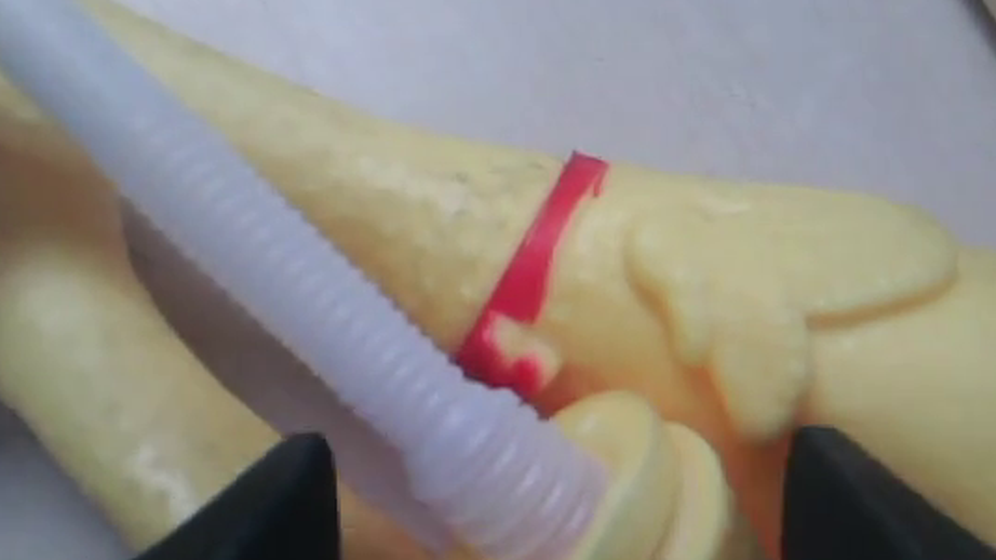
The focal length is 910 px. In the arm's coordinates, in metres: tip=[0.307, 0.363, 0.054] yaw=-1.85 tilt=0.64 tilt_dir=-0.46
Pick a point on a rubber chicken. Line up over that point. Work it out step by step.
Rubber chicken: pixel (937, 386)
Spot straight below the gripper: (556, 494)
Error right in the picture ≈ 0.051 m
Error up in the picture ≈ 0.016 m
Picture right, in the arm's axes = (cos(yaw), sin(yaw)) = (cos(-1.85), sin(-1.85)) = (-0.276, -0.961)
Picture up, in the arm's axes = (-sin(yaw), cos(yaw)) = (0.961, -0.276)
Move = error right · picture right + error up · picture up = 0.051 · (-0.276, -0.961) + 0.016 · (0.961, -0.276) = (0.001, -0.053) m
Goal = tip + move = (0.307, 0.363) + (0.001, -0.053) = (0.308, 0.310) m
Length of the move = √(0.001² + (-0.053)²) = 0.053 m
Already lined up (within 0.02 m)? 0.053 ≥ 0.02, so no
